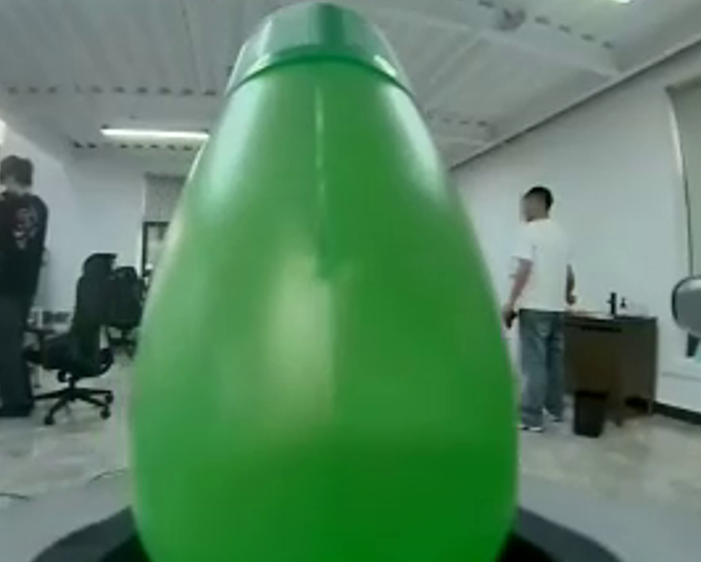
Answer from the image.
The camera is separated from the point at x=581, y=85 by three hundred sixteen centimetres.
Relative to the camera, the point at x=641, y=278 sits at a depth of two hundred ninety-nine centimetres.
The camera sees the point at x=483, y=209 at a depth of four hundred eighty-eight centimetres.
